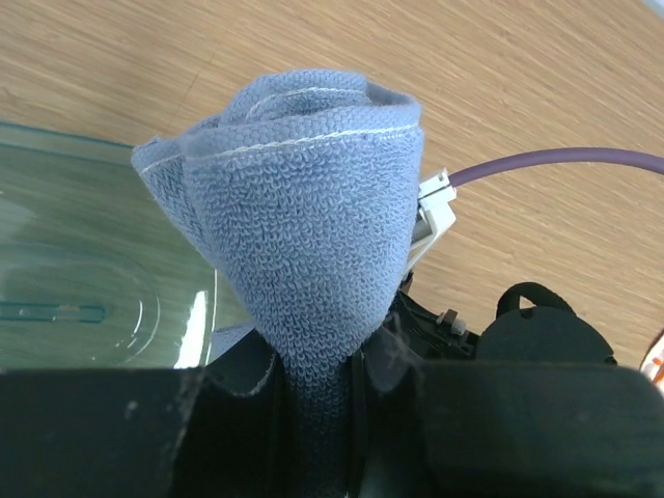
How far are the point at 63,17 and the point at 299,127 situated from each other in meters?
0.369

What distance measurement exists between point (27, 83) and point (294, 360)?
1.191 ft

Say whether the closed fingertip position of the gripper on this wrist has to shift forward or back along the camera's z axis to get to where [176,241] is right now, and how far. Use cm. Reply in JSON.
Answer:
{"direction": "forward", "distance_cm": 20.9}

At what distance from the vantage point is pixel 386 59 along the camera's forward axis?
1.414 feet

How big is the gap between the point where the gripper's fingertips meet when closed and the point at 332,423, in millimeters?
59

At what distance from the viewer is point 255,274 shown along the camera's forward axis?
8.6 cm

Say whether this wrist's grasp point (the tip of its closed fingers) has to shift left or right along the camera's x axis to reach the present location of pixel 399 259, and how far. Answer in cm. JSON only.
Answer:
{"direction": "right", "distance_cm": 1.9}

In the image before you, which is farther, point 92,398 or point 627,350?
point 627,350

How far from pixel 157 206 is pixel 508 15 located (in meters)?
0.463

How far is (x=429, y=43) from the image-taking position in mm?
449

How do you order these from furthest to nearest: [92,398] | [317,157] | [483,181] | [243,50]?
[483,181]
[243,50]
[317,157]
[92,398]

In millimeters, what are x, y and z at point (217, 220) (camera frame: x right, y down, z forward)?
(-24, -6, 84)

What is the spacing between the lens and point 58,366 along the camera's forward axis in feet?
1.068

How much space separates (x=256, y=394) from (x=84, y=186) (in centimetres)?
33.7

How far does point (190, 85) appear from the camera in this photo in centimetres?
36.3

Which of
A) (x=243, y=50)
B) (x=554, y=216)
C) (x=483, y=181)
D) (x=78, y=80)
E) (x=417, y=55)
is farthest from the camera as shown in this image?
(x=554, y=216)

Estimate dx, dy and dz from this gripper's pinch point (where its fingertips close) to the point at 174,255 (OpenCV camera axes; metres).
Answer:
(-0.136, -0.014, 0.208)

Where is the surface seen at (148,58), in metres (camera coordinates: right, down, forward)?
(-0.160, -0.168, 0.351)

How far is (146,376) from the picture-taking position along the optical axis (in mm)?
36

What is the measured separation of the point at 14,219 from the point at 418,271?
14.53 inches

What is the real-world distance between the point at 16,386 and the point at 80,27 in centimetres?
40.3

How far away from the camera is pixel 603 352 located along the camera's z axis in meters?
0.159

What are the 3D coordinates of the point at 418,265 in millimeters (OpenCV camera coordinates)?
(93, 15, 443)

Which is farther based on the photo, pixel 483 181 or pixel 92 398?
pixel 483 181

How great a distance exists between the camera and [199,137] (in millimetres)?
81

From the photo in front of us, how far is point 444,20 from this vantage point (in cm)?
45.7

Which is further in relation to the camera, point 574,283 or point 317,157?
point 574,283
